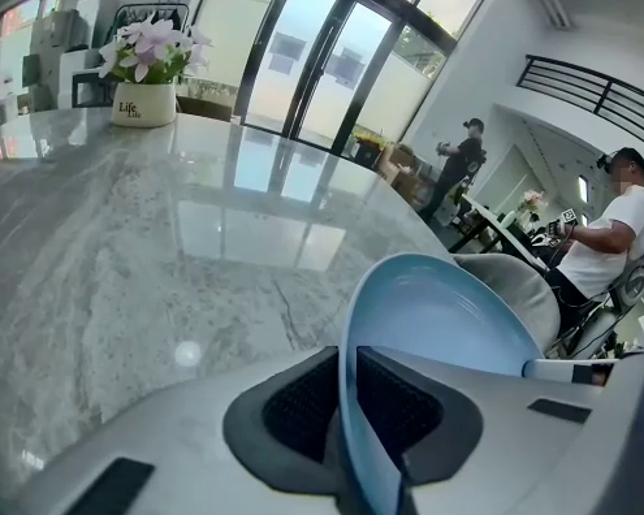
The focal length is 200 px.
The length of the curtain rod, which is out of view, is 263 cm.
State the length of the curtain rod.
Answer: 263 cm
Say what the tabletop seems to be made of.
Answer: Polished marble or similar stone
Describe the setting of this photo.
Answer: A bright indoor room with glass doors
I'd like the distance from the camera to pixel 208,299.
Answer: About 12.2 centimeters.
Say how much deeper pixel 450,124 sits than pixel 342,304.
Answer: About 226.2 centimeters.
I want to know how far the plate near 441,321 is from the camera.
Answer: About 14.6 centimeters.
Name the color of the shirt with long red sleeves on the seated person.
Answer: The shirt is white with short sleeves, not red with long ones.
